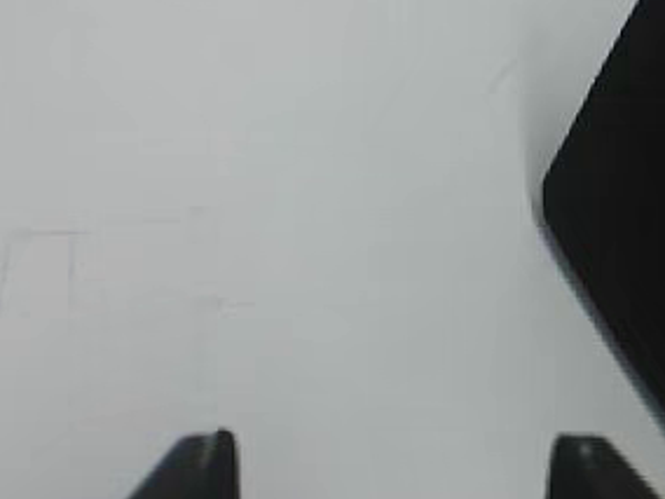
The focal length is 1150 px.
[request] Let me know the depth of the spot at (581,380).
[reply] about 39.1 centimeters
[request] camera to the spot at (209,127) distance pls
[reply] about 45.5 centimeters
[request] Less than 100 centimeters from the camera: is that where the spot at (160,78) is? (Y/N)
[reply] Y
